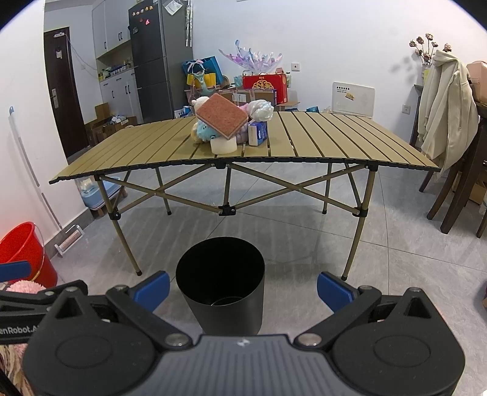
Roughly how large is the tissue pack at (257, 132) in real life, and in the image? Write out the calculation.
True size ~ 6.0 cm
Edge pixels: (257, 121), (257, 146)
Size in the image = 146 - 121 = 25 px
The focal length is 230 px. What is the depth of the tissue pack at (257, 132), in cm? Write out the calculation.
Distance from the camera = focal length * true size / size in the image = 230 * 6.0 / 25 = 55.2 cm
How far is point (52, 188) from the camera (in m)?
0.906
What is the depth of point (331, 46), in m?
1.642
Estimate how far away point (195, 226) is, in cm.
112.0
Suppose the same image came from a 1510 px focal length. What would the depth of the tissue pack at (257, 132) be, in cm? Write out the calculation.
Distance from the camera = focal length * true size / size in the image = 1510 * 6.0 / 25 = 362.4 cm
